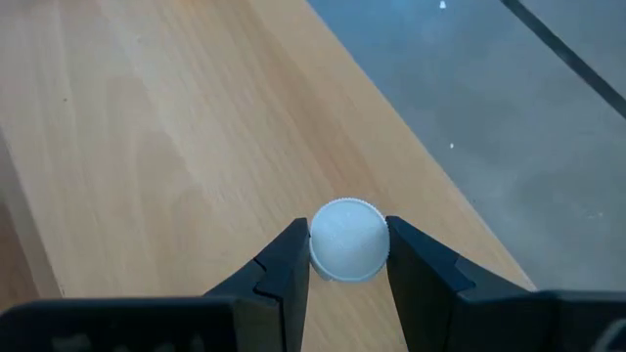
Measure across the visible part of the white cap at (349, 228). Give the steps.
Physical size ≈ 2.5 cm
Opposite edges: (349, 198), (349, 281)
Apparent size = 281 − 198 = 83 px
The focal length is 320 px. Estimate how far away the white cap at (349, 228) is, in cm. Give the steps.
Depth = focal length × physical size ÷ apparent size = 320 × 2.5 ÷ 83 = 9.6 cm
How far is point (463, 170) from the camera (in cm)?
120.4
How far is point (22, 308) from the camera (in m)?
0.03
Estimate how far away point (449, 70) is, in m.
1.34
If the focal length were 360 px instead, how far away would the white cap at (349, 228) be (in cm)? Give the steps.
Depth = focal length × physical size ÷ apparent size = 360 × 2.5 ÷ 83 = 10.8 cm
